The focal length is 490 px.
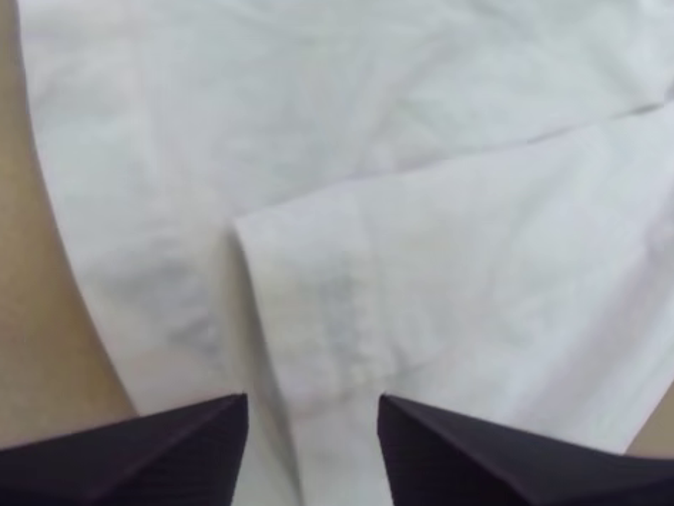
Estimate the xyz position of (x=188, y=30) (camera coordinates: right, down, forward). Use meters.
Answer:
(-0.040, -0.063, 0.123)

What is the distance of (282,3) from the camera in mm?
131

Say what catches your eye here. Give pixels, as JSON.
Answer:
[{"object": "hem", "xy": [315, 301]}]

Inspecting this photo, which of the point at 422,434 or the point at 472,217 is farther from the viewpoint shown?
the point at 472,217

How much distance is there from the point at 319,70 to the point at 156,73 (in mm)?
47

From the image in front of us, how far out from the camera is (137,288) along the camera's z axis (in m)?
0.119

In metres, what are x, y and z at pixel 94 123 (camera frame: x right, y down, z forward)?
(-0.063, -0.035, 0.114)

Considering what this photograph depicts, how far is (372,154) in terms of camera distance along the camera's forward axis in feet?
0.477

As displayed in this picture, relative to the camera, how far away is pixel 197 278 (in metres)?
0.124

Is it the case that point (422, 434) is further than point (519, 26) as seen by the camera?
No

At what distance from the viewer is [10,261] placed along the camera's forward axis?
0.364ft

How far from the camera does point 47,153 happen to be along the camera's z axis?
0.360 ft

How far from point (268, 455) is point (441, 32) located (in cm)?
14.8

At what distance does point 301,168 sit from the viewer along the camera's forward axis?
0.137 meters

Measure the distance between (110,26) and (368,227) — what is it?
0.093 meters

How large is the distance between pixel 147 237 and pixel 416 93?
0.093 m

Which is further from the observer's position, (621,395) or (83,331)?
(621,395)

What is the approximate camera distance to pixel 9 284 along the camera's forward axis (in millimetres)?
111
